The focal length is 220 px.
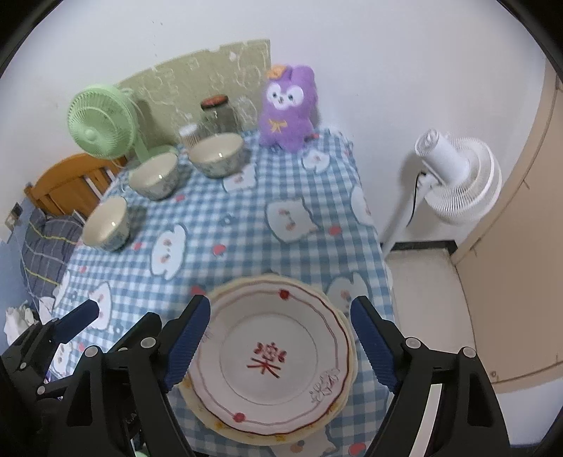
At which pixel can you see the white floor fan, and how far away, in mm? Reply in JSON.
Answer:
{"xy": [457, 182], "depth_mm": 430}

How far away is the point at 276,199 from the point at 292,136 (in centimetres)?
18.2

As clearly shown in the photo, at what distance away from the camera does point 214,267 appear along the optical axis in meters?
0.331

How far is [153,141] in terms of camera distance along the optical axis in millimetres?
573

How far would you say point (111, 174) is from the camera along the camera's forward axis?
0.661 m

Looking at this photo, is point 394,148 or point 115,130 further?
point 394,148

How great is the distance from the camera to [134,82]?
39.2 centimetres

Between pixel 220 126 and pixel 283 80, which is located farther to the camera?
pixel 220 126

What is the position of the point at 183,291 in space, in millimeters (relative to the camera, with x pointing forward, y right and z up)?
(311, -152, -78)

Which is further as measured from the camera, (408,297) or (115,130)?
(408,297)

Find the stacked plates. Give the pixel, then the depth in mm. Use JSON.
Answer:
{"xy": [271, 355], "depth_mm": 228}

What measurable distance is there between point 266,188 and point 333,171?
148 millimetres

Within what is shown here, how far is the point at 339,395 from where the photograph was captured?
0.171 meters

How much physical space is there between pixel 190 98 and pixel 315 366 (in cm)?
67.0

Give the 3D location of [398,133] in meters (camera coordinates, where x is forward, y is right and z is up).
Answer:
(0.553, 0.378, 0.343)

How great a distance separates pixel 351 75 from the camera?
0.423 metres

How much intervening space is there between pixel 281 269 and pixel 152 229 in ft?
0.930

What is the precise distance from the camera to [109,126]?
1.016 ft

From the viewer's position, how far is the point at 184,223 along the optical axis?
39.3 cm
